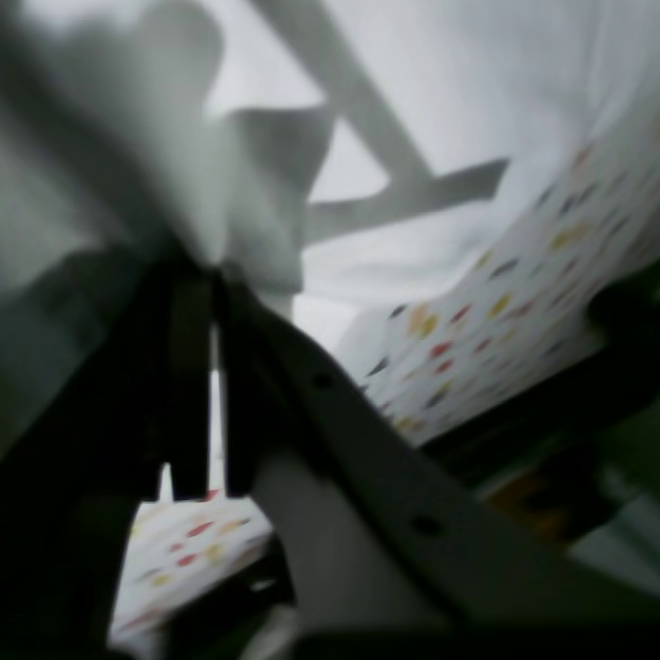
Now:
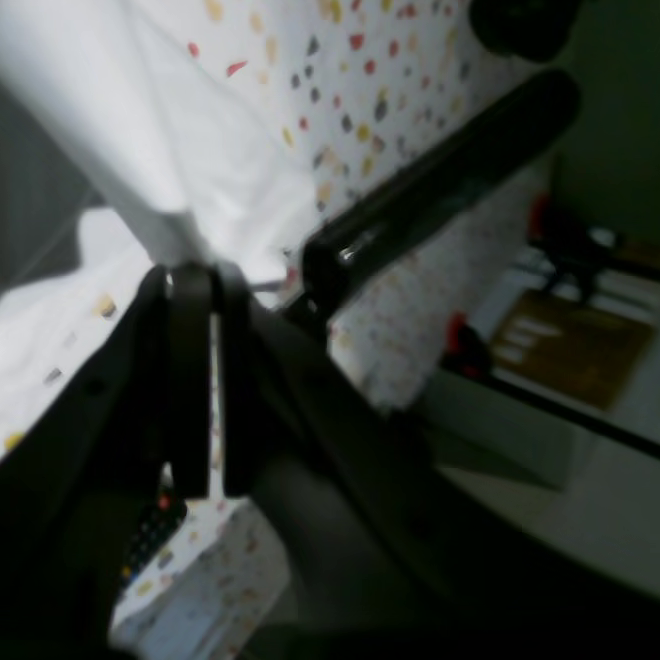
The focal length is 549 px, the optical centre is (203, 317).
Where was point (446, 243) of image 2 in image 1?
hidden
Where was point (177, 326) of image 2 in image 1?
on the gripper
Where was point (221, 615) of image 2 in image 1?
out of view
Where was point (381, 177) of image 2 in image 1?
hidden
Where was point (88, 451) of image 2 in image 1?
on the gripper
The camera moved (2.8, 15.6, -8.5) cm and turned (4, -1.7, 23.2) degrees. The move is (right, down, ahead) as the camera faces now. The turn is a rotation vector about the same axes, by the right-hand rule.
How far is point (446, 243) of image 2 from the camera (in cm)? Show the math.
Same point in image 1: hidden, so can't triangulate
Estimated depth ≈ 52.4 cm
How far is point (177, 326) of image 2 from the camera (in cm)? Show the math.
Same point in image 1: it moves with the camera, so can't triangulate
Estimated depth ≈ 9.3 cm
